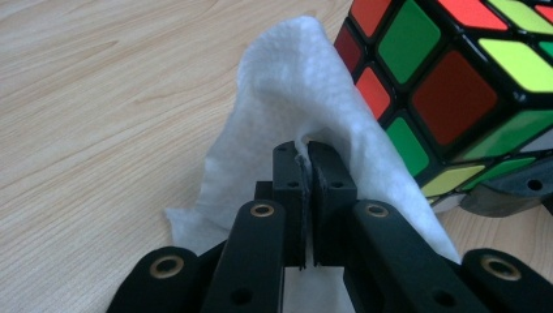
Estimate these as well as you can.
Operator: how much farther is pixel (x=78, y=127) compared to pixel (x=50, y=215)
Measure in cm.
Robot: 2.8cm
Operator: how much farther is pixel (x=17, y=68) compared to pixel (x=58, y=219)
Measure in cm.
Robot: 4.3cm
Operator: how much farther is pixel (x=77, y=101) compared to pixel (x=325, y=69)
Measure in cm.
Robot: 7.7cm
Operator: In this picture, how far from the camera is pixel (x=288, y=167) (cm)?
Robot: 8.9cm
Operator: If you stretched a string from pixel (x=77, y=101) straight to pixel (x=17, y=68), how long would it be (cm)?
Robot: 4.6cm
